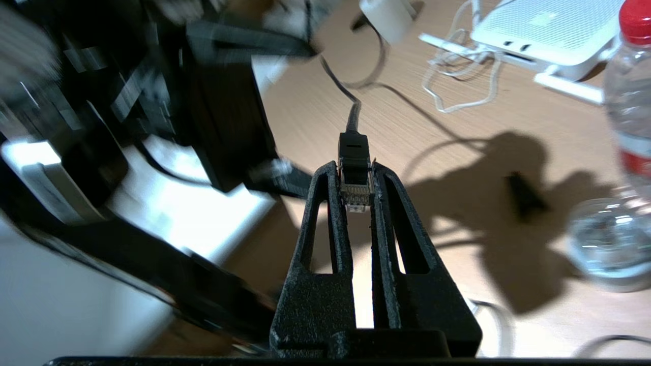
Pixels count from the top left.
I'm trying to tell which is farther from the camera, the spot at (499,87) or the spot at (543,254).
The spot at (499,87), it's more distant.
Please compare the spot at (611,341) and the spot at (578,20) and say which is nearer to the camera.
the spot at (611,341)
What is the distance between the camera and the router located at (550,30)?
Roughly 42.4 cm.
